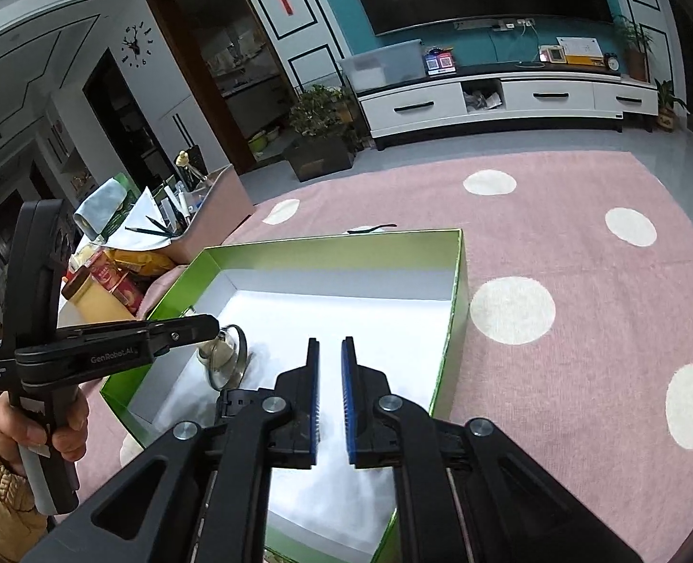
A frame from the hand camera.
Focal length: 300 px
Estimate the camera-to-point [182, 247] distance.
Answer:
0.42 metres.
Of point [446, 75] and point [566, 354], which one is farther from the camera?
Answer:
Point [446, 75].
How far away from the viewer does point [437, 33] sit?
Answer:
1.27 metres.
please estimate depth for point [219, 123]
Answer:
2.21 metres.
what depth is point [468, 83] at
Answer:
1.29 metres.
